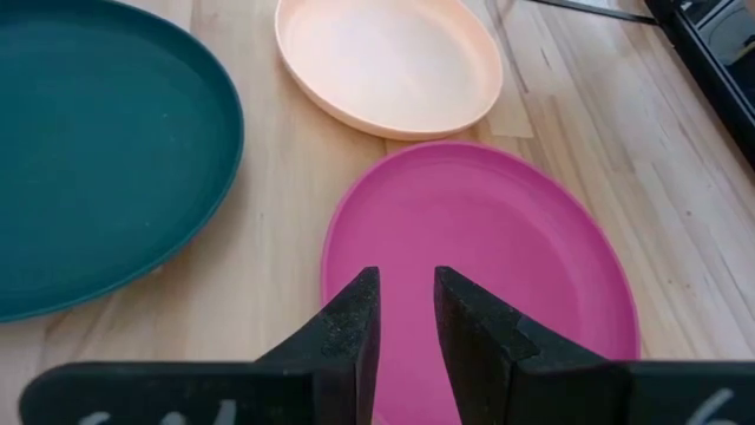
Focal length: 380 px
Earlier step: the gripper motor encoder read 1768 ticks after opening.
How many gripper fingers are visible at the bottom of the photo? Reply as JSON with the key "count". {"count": 2}
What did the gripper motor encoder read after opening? 1768 ticks
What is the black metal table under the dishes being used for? The table surface is not black metal; it is light-coloured wood, with dishes resting on it.
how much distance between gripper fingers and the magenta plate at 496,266 Approx. 15.7 cm
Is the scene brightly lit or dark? The scene is brightly lit.
